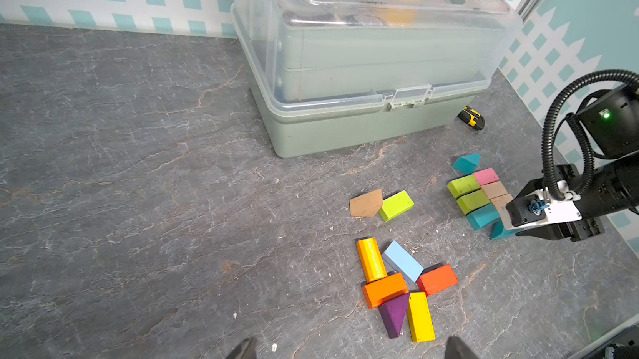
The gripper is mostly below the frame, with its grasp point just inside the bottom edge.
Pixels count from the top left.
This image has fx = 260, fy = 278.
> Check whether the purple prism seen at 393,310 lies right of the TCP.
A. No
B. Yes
B
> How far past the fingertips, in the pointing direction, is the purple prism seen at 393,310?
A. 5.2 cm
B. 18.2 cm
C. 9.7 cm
B
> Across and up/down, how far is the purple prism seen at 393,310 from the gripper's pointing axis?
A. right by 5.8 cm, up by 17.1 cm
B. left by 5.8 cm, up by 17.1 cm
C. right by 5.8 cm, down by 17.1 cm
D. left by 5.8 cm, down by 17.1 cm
C
